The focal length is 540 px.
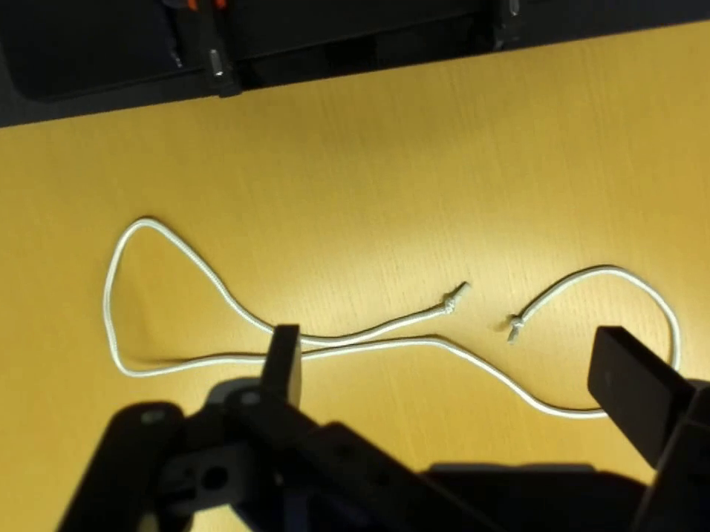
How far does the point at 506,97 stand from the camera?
1.472 ft

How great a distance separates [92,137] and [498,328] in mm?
386

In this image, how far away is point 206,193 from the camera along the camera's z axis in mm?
466

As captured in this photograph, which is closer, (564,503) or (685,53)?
(564,503)

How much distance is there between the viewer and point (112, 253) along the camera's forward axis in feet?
1.562

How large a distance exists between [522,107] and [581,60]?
0.057m

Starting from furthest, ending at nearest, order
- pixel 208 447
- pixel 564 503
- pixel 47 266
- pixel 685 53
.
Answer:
pixel 47 266
pixel 685 53
pixel 208 447
pixel 564 503

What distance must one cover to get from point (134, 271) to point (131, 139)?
113mm

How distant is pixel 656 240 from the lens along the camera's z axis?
0.466 metres

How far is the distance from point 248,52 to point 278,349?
1.212ft

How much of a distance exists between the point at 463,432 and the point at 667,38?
1.217 ft

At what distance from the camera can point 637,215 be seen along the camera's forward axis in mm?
463

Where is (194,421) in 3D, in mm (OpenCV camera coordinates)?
(-34, 33, 113)

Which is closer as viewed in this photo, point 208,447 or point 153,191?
point 208,447

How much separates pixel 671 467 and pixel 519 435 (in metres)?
0.445

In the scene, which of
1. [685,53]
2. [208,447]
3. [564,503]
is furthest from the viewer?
[685,53]

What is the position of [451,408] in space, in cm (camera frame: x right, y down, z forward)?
(8.8, 13.1, 50.0)

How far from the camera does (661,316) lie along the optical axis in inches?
18.83

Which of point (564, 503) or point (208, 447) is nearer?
point (564, 503)

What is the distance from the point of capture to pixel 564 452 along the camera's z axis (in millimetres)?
504

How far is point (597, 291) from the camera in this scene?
1.561 ft

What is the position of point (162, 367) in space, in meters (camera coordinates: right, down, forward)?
(-0.177, 0.094, 0.497)

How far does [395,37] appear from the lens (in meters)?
0.449
